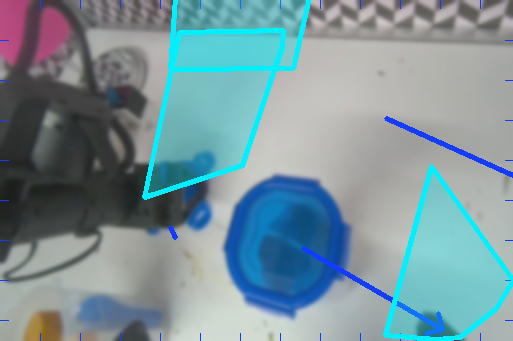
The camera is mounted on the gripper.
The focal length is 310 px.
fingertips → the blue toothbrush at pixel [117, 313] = 27.9 centimetres
